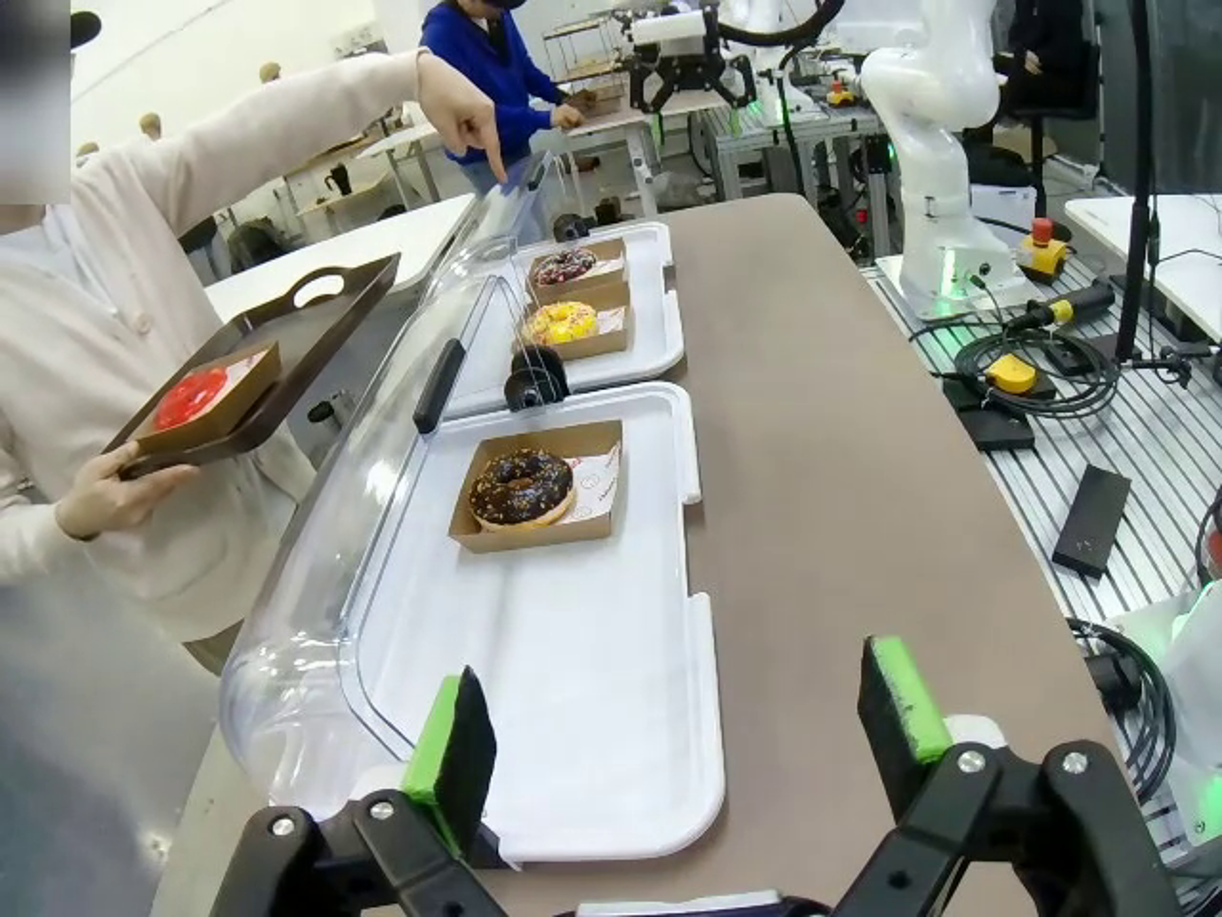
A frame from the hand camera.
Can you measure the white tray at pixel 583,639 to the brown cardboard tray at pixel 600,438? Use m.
I'd say 0.212 m.

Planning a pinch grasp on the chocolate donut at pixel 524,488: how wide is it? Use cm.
I'd say 9.0 cm.

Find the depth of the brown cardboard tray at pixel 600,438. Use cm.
I'd estimate 63.5 cm.

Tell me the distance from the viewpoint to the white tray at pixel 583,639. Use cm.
I'd estimate 48.4 cm.

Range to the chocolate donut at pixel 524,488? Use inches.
Roughly 23.2 in from the viewpoint.

